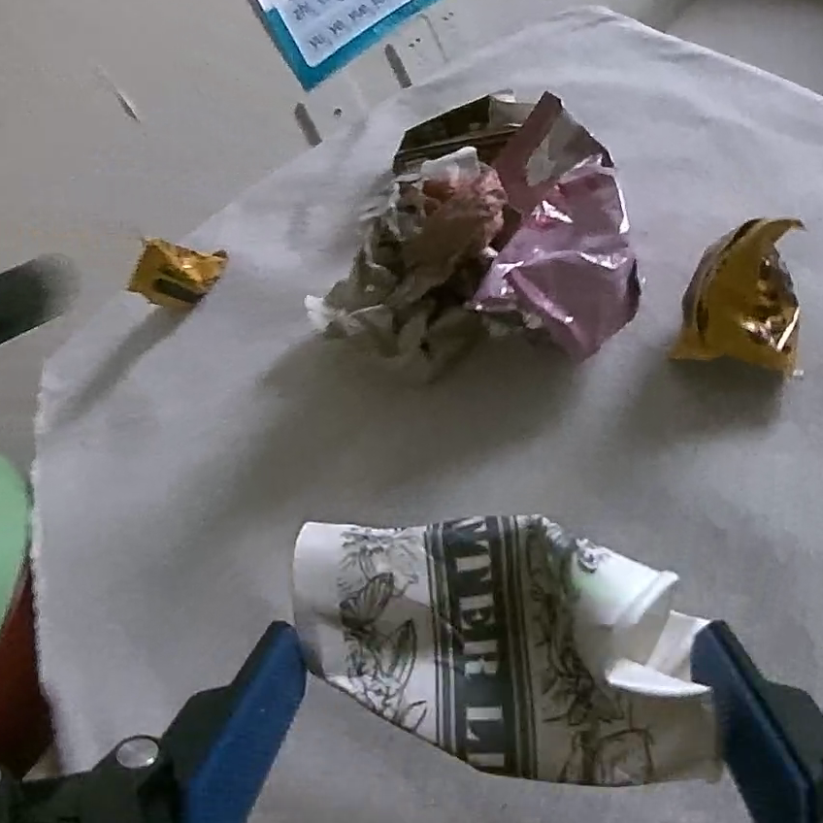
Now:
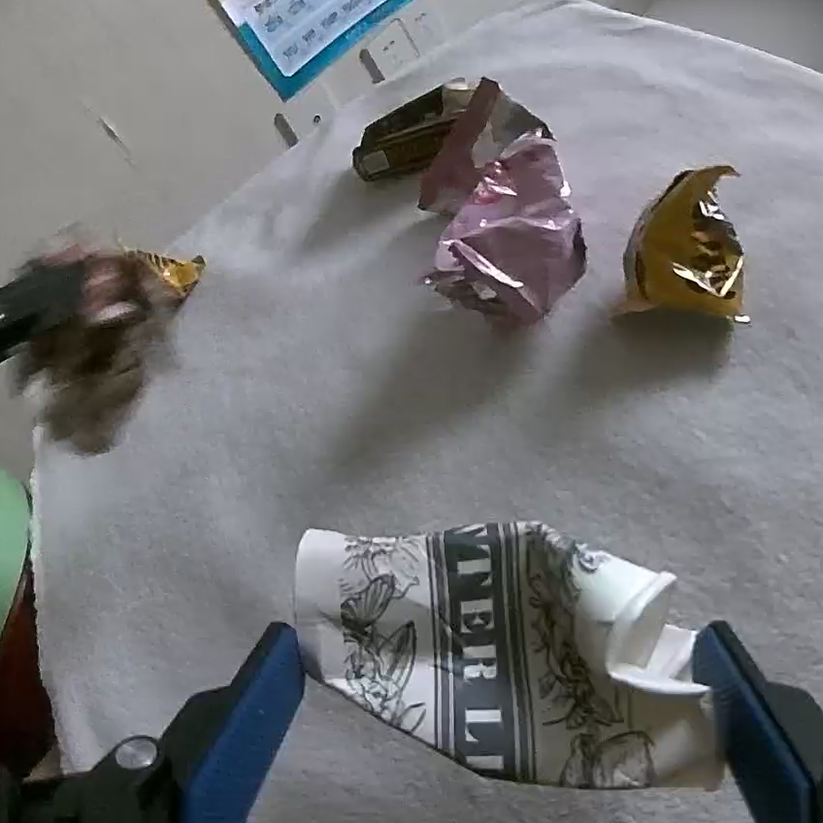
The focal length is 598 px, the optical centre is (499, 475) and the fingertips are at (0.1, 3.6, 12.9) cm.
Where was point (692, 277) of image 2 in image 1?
[754, 329]
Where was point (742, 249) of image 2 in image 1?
[798, 302]
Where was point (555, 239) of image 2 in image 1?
[612, 277]
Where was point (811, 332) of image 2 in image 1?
out of view
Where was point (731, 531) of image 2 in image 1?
[782, 586]
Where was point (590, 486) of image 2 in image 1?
[646, 532]
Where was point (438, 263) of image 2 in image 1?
[490, 289]
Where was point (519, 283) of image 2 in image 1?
[571, 318]
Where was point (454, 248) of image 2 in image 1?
[509, 276]
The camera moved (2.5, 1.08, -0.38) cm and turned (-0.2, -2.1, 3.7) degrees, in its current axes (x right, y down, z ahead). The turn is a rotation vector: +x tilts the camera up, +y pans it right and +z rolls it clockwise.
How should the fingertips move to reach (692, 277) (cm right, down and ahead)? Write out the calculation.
In image 1: (754, 329)
Lens distortion: too large to triangulate
Estimated depth ≈ 18.5 cm
Right of the camera ≈ 6.5 cm
Down from the camera ≈ -6.6 cm
From the fingertips = (right, down, depth) - fingertips = (6.5, -6.6, 18.5) - (0.1, 3.6, 12.9) = (6.4, -10.2, 5.6) cm
Would closing now pinch that exact spot? no
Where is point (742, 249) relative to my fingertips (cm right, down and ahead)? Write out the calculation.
In image 1: (798, 302)
Lens distortion: too large to triangulate
Estimated depth ≈ 20.7 cm
Right of the camera ≈ 9.5 cm
Down from the camera ≈ -8.8 cm
From the fingertips = (right, down, depth) - fingertips = (9.5, -8.8, 20.7) - (0.1, 3.6, 12.9) = (9.4, -12.4, 7.8) cm
Would closing now pinch that exact spot? no
